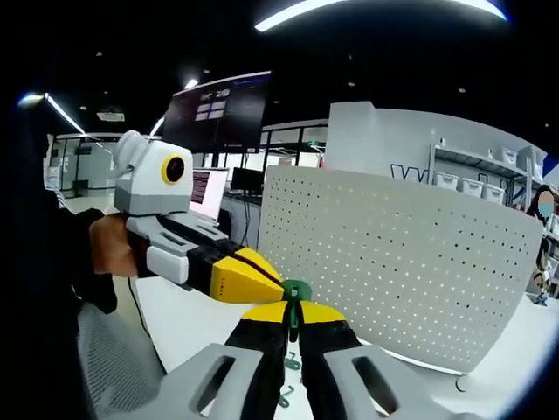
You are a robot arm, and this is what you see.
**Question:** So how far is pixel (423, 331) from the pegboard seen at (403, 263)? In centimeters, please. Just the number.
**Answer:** 16.3

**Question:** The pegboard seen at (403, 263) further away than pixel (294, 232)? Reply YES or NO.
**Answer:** NO

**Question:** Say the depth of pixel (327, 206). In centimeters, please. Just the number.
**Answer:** 39.7

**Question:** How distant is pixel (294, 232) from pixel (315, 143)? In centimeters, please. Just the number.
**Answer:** 366.7

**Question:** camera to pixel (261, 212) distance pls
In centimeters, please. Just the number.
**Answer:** 55.0

